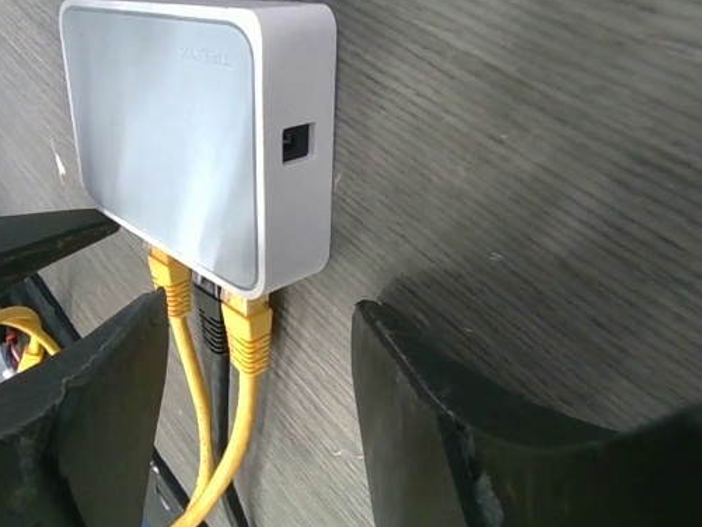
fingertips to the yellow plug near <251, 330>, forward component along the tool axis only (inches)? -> 0.3 in.
